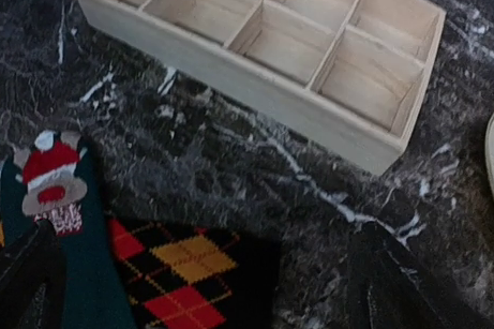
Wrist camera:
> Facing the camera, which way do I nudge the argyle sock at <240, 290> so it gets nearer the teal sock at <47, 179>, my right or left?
right
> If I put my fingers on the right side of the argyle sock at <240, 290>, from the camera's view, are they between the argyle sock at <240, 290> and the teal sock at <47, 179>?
no
